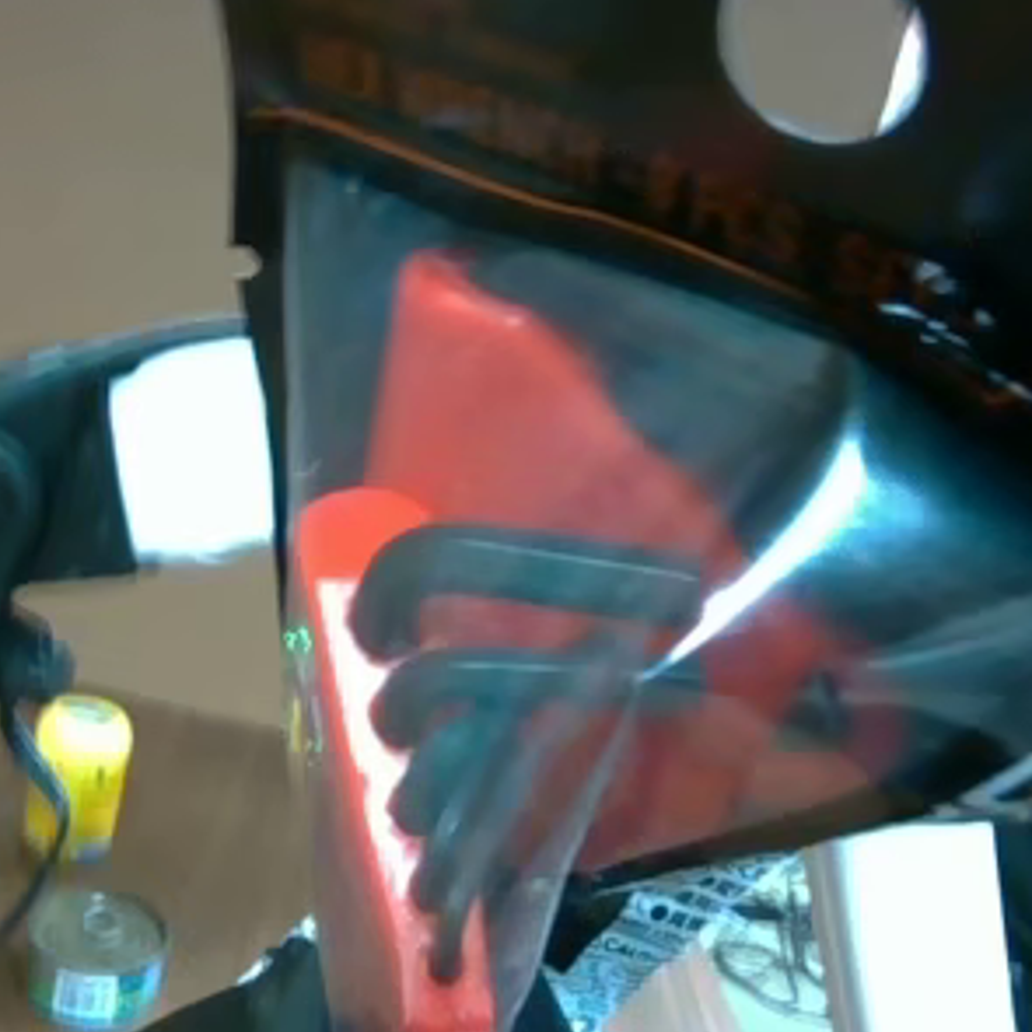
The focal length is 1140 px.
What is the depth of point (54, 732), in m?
0.684
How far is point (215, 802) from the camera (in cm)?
80.1
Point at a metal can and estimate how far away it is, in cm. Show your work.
Position in the image: (96, 932)
Edges: (97, 893), (97, 1030)
Size in the image = 1030 - 893 = 137 px
True size: about 7.2 cm
Depth = focal length * true size / size in the image = 1140 * 7.2 / 137 = 59.9 cm
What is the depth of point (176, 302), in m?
0.833
